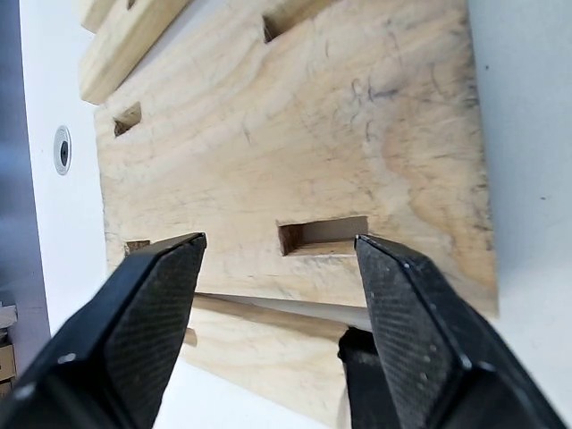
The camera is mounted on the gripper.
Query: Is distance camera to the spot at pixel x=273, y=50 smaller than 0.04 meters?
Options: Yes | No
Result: No
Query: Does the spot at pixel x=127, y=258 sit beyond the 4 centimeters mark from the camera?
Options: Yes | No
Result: Yes
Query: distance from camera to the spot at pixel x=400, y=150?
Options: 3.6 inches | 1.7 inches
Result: 3.6 inches
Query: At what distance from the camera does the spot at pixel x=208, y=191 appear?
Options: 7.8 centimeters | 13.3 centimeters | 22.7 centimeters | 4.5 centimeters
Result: 13.3 centimeters
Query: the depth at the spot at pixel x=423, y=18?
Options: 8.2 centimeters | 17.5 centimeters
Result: 8.2 centimeters
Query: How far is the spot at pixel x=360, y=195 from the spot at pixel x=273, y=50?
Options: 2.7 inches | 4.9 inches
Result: 2.7 inches
